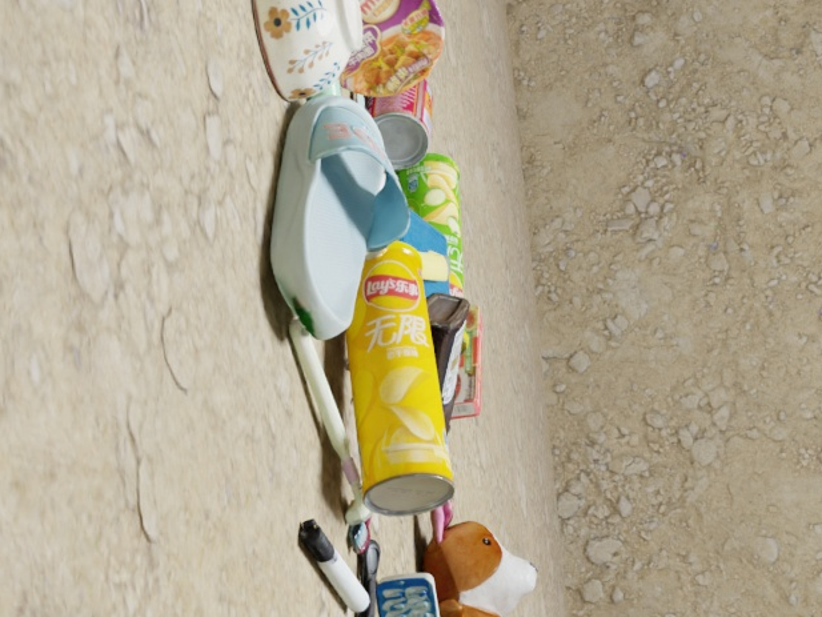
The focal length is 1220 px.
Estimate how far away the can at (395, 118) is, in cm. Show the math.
Edge pixels: (385, 96), (411, 167)
Physical span across the view ≈ 7.4 cm
Span in the image = sqrt((411 - 385)^2 + (167 - 96)^2) = 76 px
Distance = focal length * physical span / span in the image = 1220 * 7.4 / 76 = 118.8 cm
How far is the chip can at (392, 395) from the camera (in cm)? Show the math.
Edge pixels: (380, 251), (411, 515)
Physical span across the view ≈ 20.6 cm
Span in the image = sqrt((411 - 380)^2 + (515 - 251)^2) = 266 px
Distance = focal length * physical span / span in the image = 1220 * 20.6 / 266 = 94.5 cm
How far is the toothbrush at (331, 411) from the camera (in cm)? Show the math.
Edge pixels: (296, 318), (361, 523)
Physical span across the view ≈ 15.8 cm
Span in the image = sqrt((361 - 296)^2 + (523 - 318)^2) = 215 px
Distance = focal length * physical span / span in the image = 1220 * 15.8 / 215 = 89.7 cm
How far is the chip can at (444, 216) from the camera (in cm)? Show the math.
Edge pixels: (418, 161), (463, 296)
Physical span across the view ≈ 14.8 cm
Span in the image = sqrt((463 - 418)^2 + (296 - 161)^2) = 142 px
Distance = focal length * physical span / span in the image = 1220 * 14.8 / 142 = 127.2 cm
